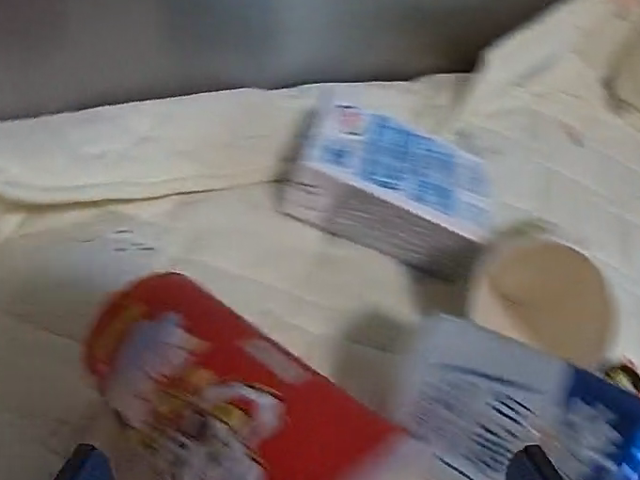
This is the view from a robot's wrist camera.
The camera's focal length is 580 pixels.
> Estimate, in the real 3D scene, the distance from the blue-white carton located at x=390, y=180 to the paper cup located at x=545, y=297.
a. 16 centimeters b. 9 centimeters
b
> Of the cream quilted cloth and the red printed cup located at x=226, y=410, which lies nearer to the camera?
a. the cream quilted cloth b. the red printed cup
b
> Okay, and how long is the blue-white carton?
a. 6 centimeters b. 3 centimeters c. 11 centimeters
c
> Which of these two is further from the camera: the blue can, the blue-white carton?
a. the blue-white carton b. the blue can
a
> Next, the distance between the cream quilted cloth located at x=23, y=443 and the blue can located at x=625, y=443.
a. 48 centimeters b. 223 centimeters c. 23 centimeters d. 104 centimeters
c
